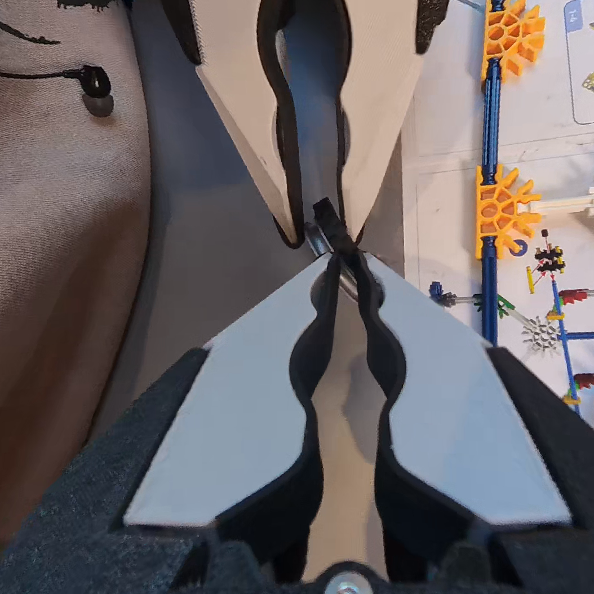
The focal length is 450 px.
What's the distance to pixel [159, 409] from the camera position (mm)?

84 mm

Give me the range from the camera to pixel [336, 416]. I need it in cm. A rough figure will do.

19 cm

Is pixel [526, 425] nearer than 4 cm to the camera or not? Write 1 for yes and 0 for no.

0

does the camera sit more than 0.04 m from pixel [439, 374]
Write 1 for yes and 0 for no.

1

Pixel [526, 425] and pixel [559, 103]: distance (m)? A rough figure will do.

0.15 m

